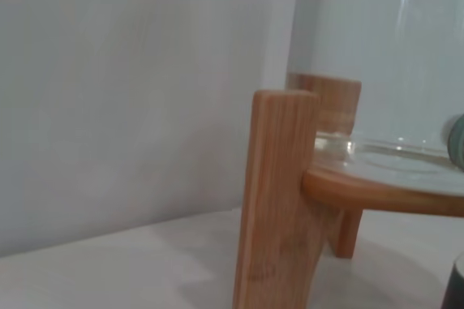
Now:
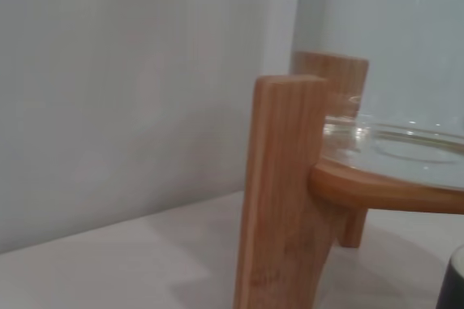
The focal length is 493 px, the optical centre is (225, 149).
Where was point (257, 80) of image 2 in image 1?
[255, 93]
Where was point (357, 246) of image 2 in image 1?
[350, 257]
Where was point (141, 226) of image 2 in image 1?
[146, 234]
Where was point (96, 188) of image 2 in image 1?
[105, 198]
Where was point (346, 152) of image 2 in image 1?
[337, 162]
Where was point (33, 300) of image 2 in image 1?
[47, 296]
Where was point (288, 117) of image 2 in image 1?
[284, 126]
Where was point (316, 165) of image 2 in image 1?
[308, 170]
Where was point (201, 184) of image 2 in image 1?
[203, 198]
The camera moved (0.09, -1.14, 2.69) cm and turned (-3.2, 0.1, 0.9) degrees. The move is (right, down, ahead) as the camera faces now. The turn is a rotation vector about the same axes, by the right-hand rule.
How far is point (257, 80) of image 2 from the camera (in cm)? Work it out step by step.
Same point in image 1: (255, 93)
Lens distortion: small
Corrected for the turn = (255, 93) rotated by (3.2, -0.1, -0.9) degrees = (253, 64)
Shift in y = 64 - 80 = -16 px
Pixels from centre = 64 - 149 = -85 px
Depth = (focal length × move down - pixels from centre × move ahead) / shift = (493 × (-1.14) - (-85) × 2.69) / (-16) = (-562.02 - (-228.65)) / (-16) = -333.37 / (-16) = 20.8 cm
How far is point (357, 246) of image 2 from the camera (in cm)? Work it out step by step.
Same point in image 1: (350, 257)
Lens distortion: small
Corrected for the turn = (350, 257) rotated by (3.2, -0.1, -0.9) degrees = (349, 226)
Shift in y = 226 - 246 = -20 px
Pixels from centre = 226 - 149 = 77 px
Depth = (focal length × move down - pixels from centre × move ahead) / shift = (493 × (-1.14) - 77 × 2.69) / (-20) = (-562.02 - 207.13) / (-20) = -769.15 / (-20) = 38.5 cm
